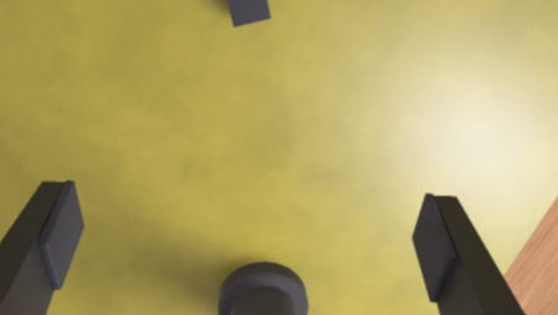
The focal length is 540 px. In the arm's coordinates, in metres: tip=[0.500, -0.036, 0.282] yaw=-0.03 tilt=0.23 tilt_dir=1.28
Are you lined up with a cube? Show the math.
Cube: at (247, 0)
Going straight down, the gripper lands at: (232, 8)
Gap right in the picture ≈ 0.011 m
Gap up in the picture ≈ 0.005 m
Picture right, in the arm's axes = (cos(yaw), sin(yaw)) = (cos(-0.03), sin(-0.03)) = (1.000, -0.030)
Picture up, in the arm's axes = (-sin(yaw), cos(yaw)) = (0.030, 1.000)
Move = gap right * picture right + gap up * picture up = 0.011 * (1.000, -0.030) + 0.005 * (0.030, 1.000) = (0.011, 0.005) m
New position = tip + move = (0.500, -0.036) + (0.011, 0.005) = (0.511, -0.031) m
Distance to move = sqrt(0.011^2 + 0.005^2) = 0.012 m
Lined up (within 0.02 m)? 0.012 < 0.02, so yes
